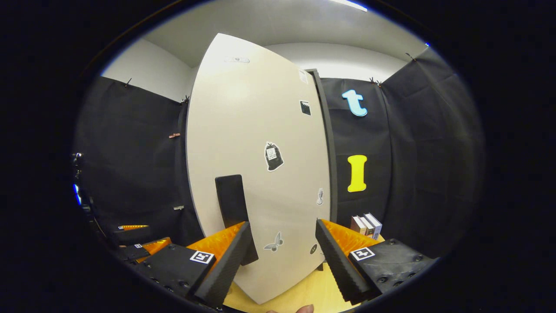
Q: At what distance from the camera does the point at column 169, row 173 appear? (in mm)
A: 865 mm
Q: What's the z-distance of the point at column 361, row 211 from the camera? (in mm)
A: 829 mm
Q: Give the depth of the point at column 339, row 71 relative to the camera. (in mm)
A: 878 mm
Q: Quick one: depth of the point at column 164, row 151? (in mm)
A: 864 mm
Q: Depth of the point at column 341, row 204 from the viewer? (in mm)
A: 865 mm
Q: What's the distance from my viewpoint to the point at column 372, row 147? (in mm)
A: 812 mm
